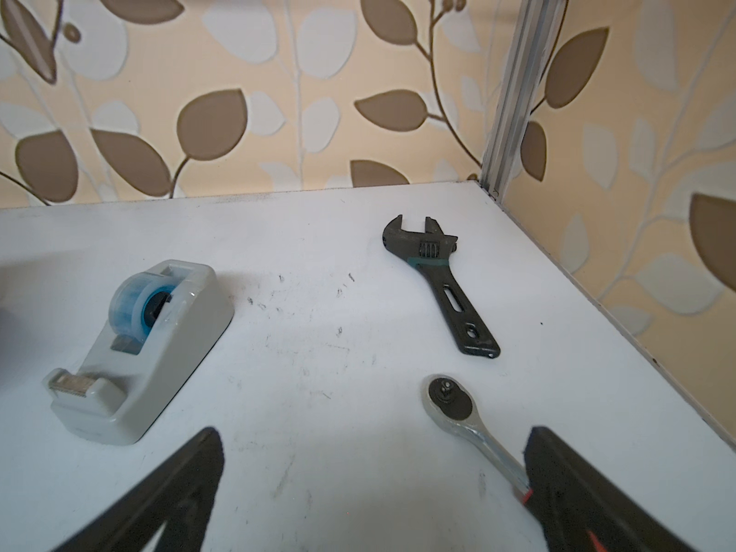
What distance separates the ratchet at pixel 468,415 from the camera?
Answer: About 19.9 centimeters
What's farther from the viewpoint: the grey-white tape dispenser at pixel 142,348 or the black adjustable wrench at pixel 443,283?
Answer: The black adjustable wrench
